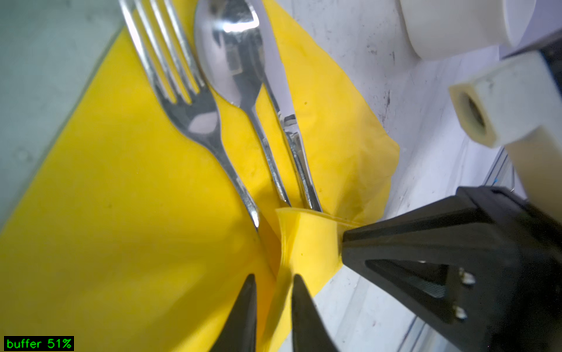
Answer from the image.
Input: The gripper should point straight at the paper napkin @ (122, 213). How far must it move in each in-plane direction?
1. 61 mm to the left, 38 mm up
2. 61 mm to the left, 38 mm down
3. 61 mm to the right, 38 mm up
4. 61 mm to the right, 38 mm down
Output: 1
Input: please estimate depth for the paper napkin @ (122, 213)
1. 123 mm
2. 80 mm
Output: 2
